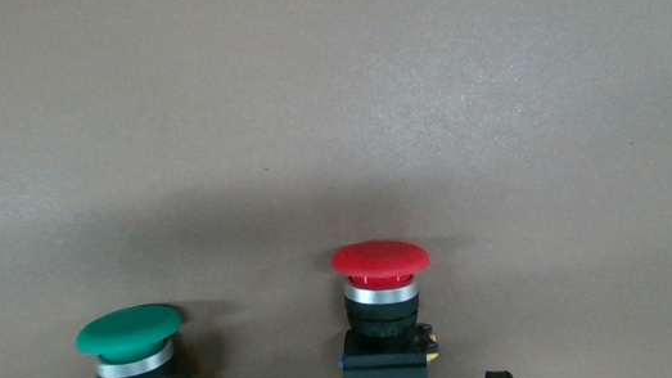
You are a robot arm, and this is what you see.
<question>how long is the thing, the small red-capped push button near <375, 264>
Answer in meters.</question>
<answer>0.038 meters</answer>
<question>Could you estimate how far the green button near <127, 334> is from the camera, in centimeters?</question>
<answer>19.4 centimeters</answer>
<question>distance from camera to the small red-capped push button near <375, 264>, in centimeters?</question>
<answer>19.4 centimeters</answer>
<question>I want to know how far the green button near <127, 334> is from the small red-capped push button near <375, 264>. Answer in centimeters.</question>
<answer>10.1 centimeters</answer>
